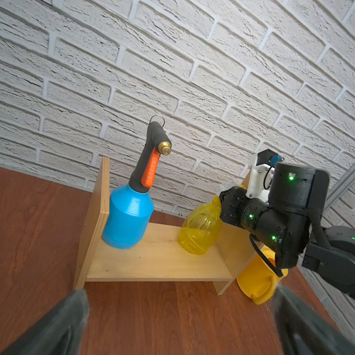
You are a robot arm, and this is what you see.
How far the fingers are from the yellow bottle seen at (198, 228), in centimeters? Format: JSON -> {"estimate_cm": 36}
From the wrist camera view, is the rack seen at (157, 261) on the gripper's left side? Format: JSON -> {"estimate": true}
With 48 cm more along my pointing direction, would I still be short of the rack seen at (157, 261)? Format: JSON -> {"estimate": false}
